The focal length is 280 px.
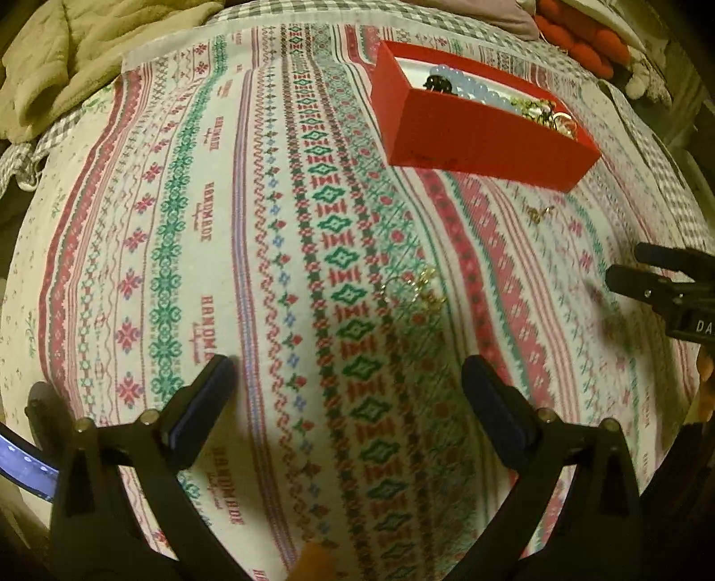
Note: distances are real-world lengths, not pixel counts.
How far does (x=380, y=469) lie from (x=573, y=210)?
238 millimetres

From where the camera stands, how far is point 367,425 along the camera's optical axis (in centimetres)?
10.1

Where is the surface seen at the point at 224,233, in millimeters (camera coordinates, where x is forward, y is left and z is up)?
(132, 64, 26)

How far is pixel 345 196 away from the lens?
143 mm

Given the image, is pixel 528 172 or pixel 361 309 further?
pixel 528 172

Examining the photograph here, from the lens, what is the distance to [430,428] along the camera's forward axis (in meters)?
0.102

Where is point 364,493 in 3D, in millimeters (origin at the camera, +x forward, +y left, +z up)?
(87, -8, -86)

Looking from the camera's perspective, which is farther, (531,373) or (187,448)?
(531,373)

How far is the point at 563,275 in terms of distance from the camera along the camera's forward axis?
0.467ft

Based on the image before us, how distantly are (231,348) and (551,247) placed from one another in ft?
0.668

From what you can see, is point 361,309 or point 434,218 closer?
point 361,309

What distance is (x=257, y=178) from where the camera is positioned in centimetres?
14.5

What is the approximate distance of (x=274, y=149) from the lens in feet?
0.503

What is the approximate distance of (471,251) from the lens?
143 millimetres

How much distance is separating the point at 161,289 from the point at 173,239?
30mm

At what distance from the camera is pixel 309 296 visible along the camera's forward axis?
125 mm

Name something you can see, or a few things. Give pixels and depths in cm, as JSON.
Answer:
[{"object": "red box", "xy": [474, 134], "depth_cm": 13.7}, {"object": "patterned bedspread", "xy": [188, 233], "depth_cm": 13.1}]

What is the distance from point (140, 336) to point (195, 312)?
0.036 m
